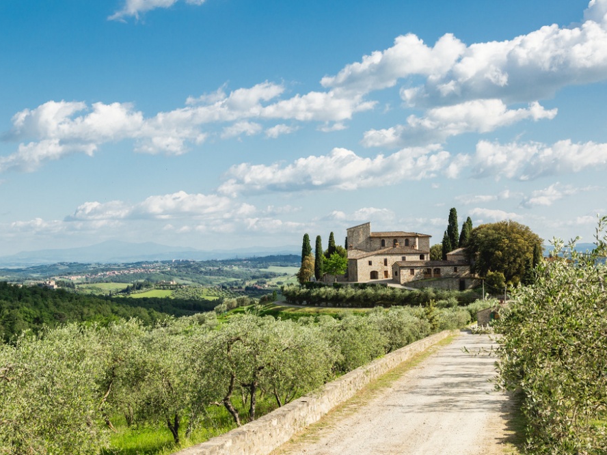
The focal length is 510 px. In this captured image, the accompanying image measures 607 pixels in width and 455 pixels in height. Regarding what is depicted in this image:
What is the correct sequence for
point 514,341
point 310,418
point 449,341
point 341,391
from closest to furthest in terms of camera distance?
point 514,341
point 310,418
point 341,391
point 449,341

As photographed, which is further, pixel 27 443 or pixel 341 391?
pixel 341 391

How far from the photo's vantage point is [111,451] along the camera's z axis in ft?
64.3

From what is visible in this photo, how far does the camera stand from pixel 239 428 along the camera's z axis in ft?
39.5

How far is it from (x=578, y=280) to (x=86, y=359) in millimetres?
13587

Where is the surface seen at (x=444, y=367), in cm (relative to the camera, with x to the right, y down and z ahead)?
(770, 763, 2769)

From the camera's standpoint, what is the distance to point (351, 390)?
62.7 feet

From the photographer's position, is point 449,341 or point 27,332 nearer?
point 27,332

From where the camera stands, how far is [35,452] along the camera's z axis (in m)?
12.0

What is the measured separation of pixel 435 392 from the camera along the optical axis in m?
20.5

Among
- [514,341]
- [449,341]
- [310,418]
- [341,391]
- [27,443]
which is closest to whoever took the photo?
[514,341]

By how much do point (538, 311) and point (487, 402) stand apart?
12.2 m

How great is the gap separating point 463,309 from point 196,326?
4967cm

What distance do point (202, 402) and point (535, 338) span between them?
14.6 meters

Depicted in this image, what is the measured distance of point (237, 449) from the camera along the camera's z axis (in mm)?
11156

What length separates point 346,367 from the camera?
92.3 ft

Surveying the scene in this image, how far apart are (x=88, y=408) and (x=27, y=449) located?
1.85 metres

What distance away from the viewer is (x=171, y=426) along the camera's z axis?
63.6 feet

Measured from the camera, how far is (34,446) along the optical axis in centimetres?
1225

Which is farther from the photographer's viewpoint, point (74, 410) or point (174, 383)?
point (174, 383)

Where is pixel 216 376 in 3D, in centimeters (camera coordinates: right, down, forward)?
(-328, 560, 1914)

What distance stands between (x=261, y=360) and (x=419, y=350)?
18397mm

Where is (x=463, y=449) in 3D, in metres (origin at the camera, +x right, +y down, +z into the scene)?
(3.95, 5.46, 12.49)
